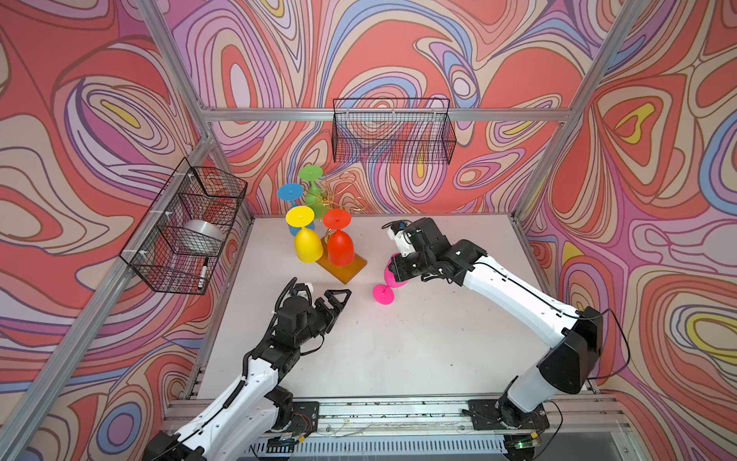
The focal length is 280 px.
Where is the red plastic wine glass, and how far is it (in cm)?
(341, 251), 84.0 cm
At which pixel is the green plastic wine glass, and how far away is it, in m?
(314, 198), 0.841 m
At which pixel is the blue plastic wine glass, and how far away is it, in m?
(292, 192), 0.824 m
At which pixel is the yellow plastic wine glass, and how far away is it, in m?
(309, 248), 0.840 m
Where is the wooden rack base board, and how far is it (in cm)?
(346, 274), 102.6 cm
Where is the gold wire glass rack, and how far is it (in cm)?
(332, 189), 118.3 cm
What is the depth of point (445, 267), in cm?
54.3
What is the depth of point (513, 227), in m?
1.226
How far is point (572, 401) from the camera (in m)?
0.789
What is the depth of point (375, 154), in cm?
107.7
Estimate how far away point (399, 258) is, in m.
0.688
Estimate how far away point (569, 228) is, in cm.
95.4
